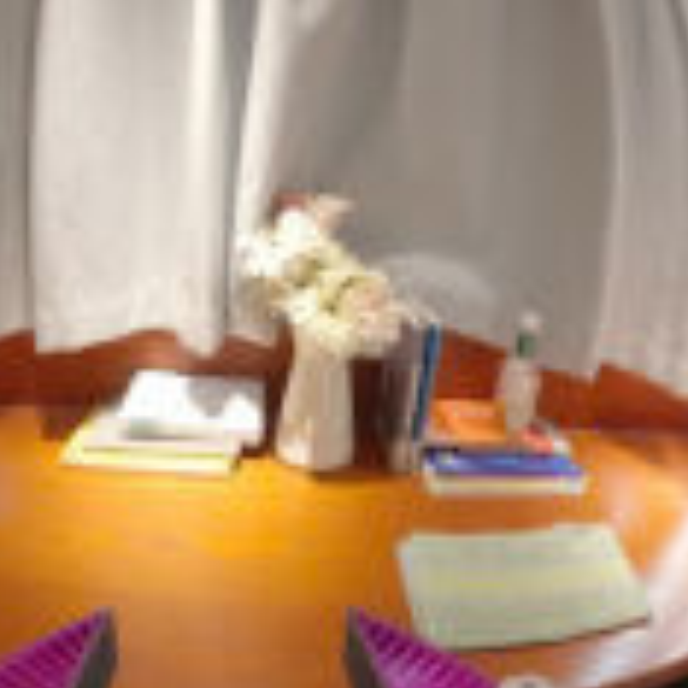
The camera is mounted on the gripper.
How far does the wooden table near (97, 555) lie from the point of view of this shot, in centimetres? Number only.

53.5

Work out how far the bottle near (520, 373) is from the camera's viewpoint. [centimetres] Number only.

80.0

Order the pale green folded towel near (520, 585) and the blue book near (496, 461) by distance to the camera: which is closest?

pale green folded towel

Estimate the distance between the camera and the point at (326, 443). [centimetres] Number only.

76.9

what is distance between the bottle near (520, 373) and the pale green folded towel near (520, 585)
[centimetres] Number only.

34.4

